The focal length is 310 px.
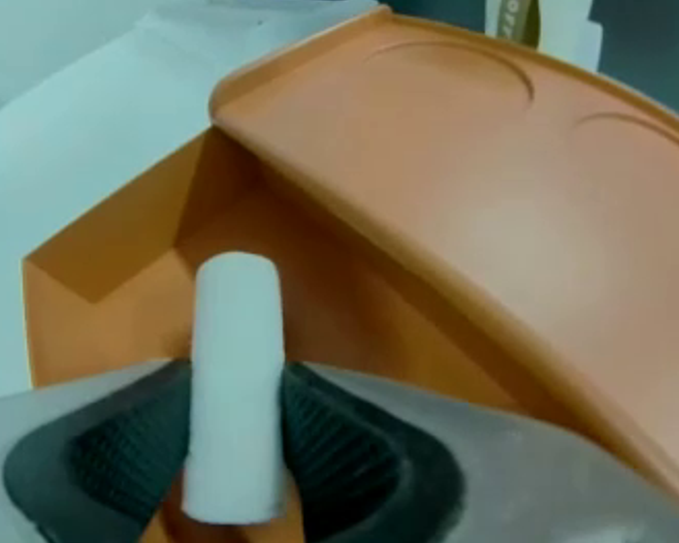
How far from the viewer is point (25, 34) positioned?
0.568 metres

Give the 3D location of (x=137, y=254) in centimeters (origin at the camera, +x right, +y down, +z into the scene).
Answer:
(-11.0, -0.5, 14.8)

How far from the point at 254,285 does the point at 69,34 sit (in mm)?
1515

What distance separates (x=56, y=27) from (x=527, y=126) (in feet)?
5.121

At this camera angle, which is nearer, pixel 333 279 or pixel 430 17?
pixel 333 279

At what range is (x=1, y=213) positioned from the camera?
0.198 m

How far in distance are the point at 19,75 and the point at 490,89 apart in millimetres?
1573

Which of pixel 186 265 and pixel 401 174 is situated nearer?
pixel 401 174

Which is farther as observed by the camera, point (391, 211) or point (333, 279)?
point (333, 279)

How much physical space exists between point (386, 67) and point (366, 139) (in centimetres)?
5.8

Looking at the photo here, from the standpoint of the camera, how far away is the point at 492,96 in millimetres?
128

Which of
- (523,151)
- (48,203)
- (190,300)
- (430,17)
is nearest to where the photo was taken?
(523,151)

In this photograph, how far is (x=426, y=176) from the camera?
108mm

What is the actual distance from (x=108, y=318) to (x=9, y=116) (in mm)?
676

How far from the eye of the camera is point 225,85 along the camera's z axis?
0.407 feet

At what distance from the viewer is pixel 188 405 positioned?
10.0 cm

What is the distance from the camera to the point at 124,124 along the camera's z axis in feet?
0.859

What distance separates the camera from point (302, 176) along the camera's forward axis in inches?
4.34

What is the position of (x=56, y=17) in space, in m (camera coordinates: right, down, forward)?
(-1.062, -0.988, 0.622)

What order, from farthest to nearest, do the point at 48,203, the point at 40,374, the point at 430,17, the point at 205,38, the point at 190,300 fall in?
1. the point at 430,17
2. the point at 205,38
3. the point at 48,203
4. the point at 190,300
5. the point at 40,374

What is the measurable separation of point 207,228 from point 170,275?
36 millimetres

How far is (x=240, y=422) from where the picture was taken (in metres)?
0.101

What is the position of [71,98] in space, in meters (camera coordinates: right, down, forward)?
(-0.436, -0.280, 0.335)
